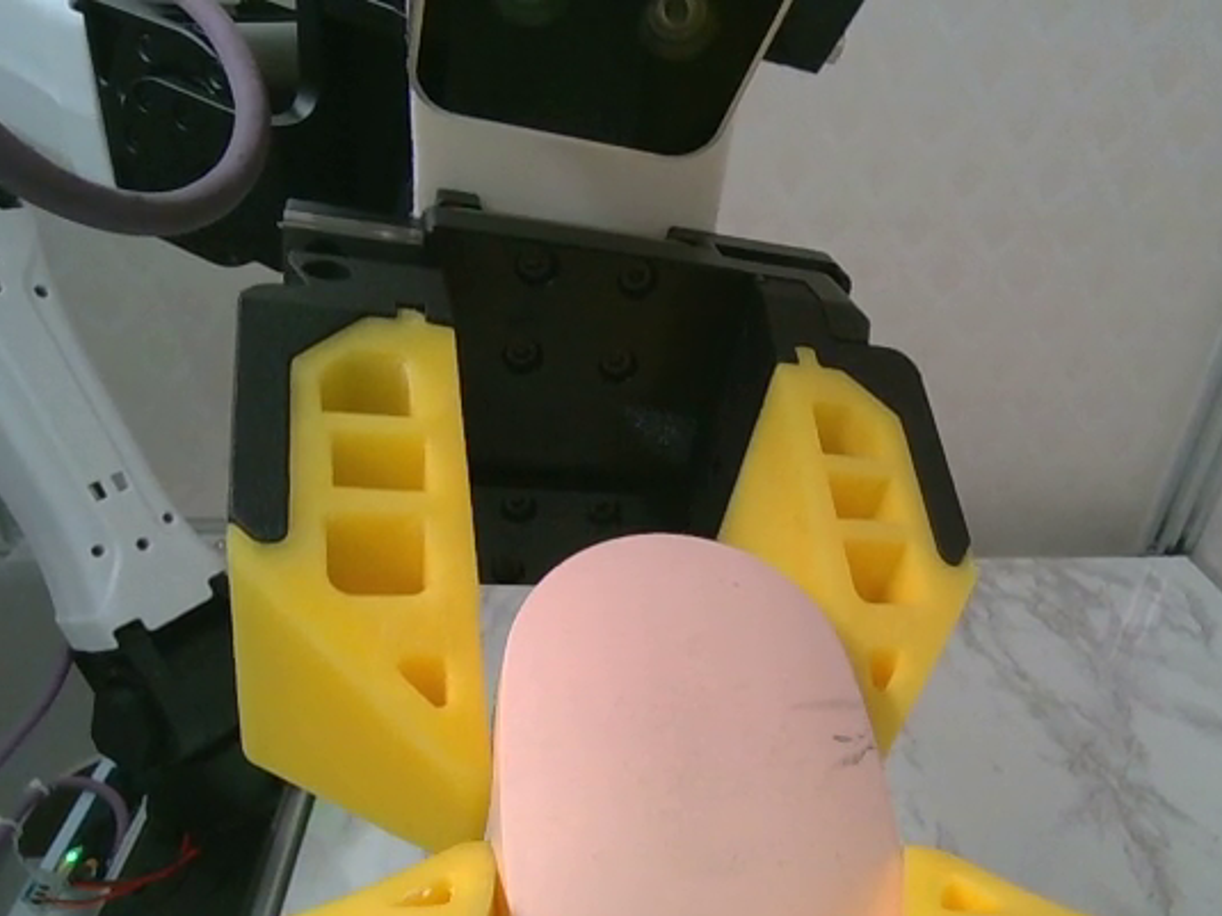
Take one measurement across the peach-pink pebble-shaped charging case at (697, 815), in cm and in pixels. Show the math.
Physical span ≈ 3.9 cm
Edges: (492, 815), (891, 815)
Apparent span = 891 - 492 = 399 px
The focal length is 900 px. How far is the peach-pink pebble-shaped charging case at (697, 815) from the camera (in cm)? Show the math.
Depth = focal length · physical span / apparent span = 900 · 3.9 / 399 = 8.8 cm
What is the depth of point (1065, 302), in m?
0.73
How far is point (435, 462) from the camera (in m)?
0.11
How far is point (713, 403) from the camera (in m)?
0.16
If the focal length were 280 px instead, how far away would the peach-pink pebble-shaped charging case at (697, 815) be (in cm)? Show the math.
Depth = focal length · physical span / apparent span = 280 · 3.9 / 399 = 2.7 cm
